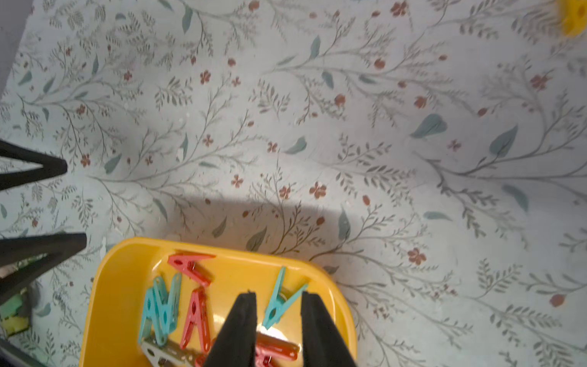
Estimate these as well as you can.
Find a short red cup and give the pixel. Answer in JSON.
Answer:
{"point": null}
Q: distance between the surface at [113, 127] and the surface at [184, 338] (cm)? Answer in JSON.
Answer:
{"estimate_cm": 27.8}
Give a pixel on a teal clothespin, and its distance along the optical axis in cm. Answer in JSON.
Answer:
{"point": [281, 302], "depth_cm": 26.2}
